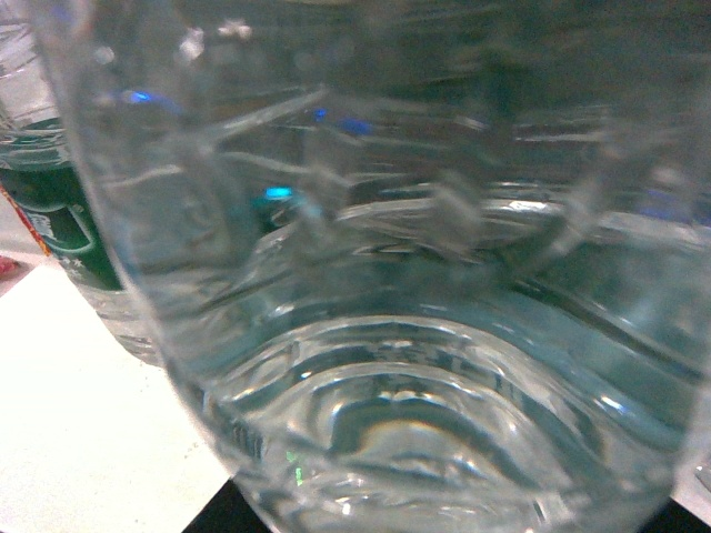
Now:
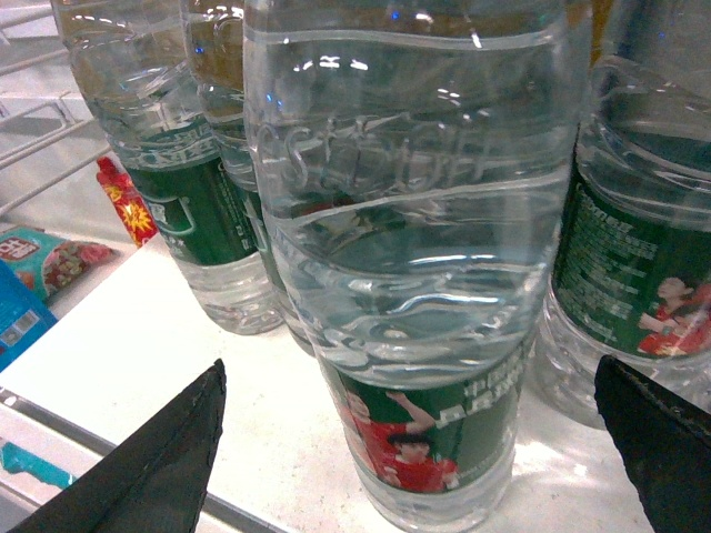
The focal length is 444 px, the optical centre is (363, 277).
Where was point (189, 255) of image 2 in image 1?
[90, 278]
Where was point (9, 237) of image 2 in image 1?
out of view
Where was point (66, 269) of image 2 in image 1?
out of view
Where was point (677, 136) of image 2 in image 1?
out of view
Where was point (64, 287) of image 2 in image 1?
out of view
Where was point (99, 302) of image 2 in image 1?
out of view
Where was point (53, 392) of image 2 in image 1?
out of view
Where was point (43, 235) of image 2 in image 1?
out of view
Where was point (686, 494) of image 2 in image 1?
on the gripper
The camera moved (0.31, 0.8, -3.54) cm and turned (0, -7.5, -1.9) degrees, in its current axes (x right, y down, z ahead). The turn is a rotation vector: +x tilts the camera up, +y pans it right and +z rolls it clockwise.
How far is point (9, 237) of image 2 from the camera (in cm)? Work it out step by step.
Match in image 1: out of view, so can't triangulate
Depth: about 72.7 cm
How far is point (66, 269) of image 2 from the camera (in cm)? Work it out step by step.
Match in image 1: out of view, so can't triangulate
Depth: about 70.2 cm
